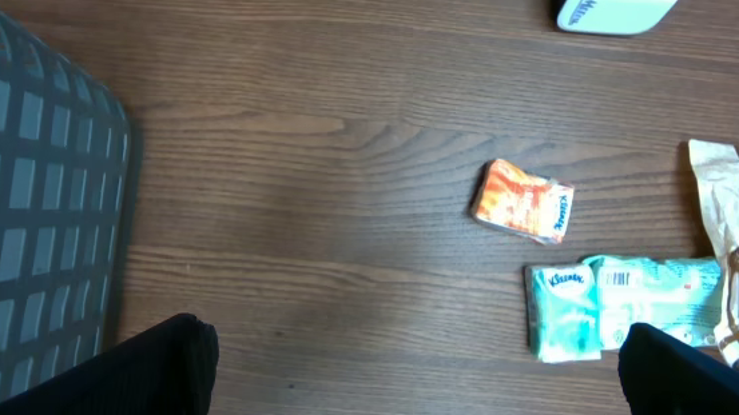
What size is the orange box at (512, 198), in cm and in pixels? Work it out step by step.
Physical size ≈ 7.5 cm
Endpoints: (481, 186), (567, 219)
Size in the image = sqrt((567 - 481)^2 + (219 - 186)^2) = 92 px
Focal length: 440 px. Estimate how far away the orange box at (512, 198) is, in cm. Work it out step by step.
Distance from the camera = focal length * physical size / size in the image = 440 * 7.5 / 92 = 35.9 cm
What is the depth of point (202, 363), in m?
0.096
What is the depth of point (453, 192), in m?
0.378
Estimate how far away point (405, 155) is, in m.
0.378
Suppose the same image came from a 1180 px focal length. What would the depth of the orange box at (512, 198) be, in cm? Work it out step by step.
Distance from the camera = focal length * physical size / size in the image = 1180 * 7.5 / 92 = 96.2 cm
